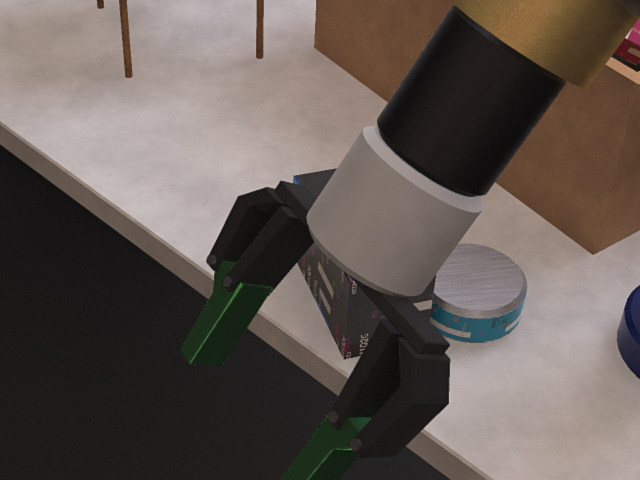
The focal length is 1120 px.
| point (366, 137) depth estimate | 0.42 m |
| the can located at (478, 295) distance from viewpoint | 0.85 m |
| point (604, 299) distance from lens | 0.91 m |
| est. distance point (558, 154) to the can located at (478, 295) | 0.16 m |
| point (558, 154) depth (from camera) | 0.94 m |
